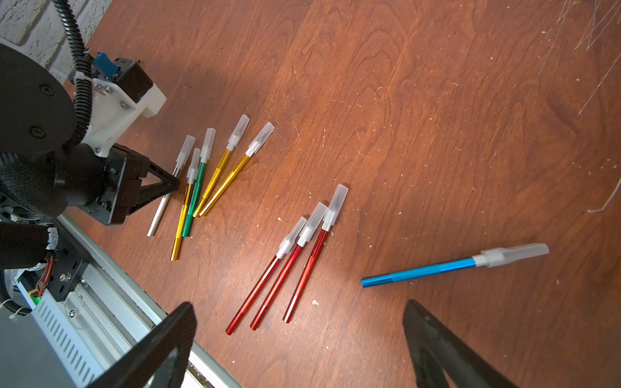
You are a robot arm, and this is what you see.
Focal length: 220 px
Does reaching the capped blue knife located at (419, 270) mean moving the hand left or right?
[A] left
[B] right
B
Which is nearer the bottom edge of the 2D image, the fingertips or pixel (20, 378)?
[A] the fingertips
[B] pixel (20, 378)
B
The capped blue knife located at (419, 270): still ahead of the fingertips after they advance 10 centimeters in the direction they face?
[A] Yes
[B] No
B
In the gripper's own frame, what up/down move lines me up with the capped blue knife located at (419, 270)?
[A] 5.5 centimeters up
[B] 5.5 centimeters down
B
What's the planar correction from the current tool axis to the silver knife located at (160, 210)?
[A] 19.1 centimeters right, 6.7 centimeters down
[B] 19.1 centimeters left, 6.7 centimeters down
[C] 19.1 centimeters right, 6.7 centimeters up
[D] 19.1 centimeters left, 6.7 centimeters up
B
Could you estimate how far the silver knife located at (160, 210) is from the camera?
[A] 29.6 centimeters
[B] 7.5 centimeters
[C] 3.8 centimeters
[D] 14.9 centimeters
A
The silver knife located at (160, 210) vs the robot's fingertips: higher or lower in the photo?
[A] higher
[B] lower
A
